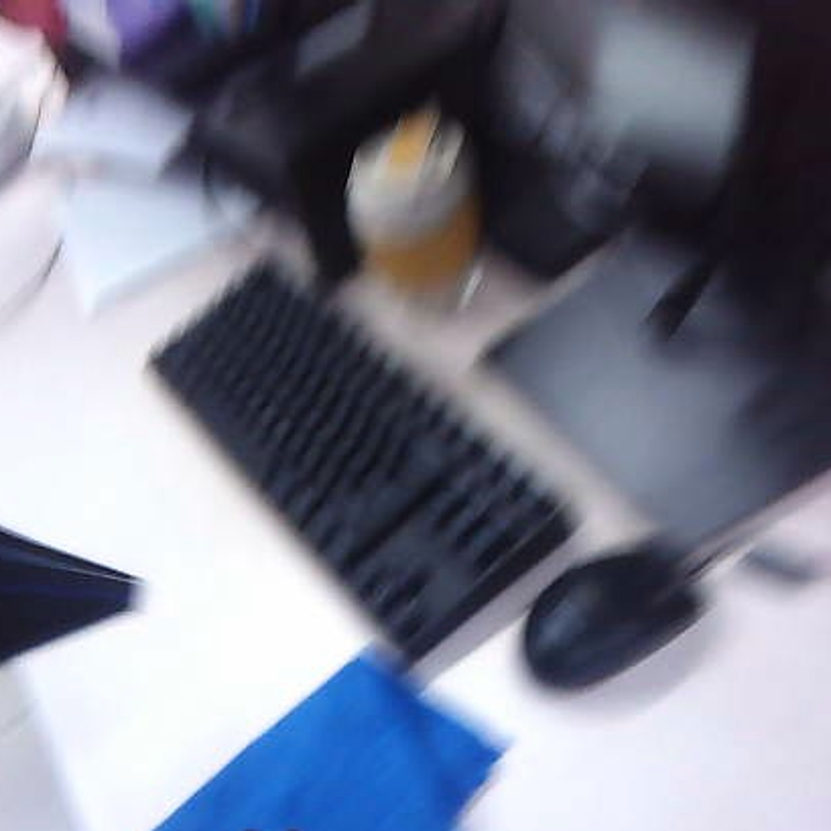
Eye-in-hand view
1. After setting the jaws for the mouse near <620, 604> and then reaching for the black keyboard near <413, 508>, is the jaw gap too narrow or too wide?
Too narrow.
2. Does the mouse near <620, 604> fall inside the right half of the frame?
Yes.
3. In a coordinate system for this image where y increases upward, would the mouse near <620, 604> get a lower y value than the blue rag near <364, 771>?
No.
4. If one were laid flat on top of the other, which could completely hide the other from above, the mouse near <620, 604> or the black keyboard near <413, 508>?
The black keyboard.
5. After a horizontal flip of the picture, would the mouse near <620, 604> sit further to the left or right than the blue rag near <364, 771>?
Left.
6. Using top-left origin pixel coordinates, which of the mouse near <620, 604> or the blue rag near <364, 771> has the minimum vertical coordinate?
The mouse.
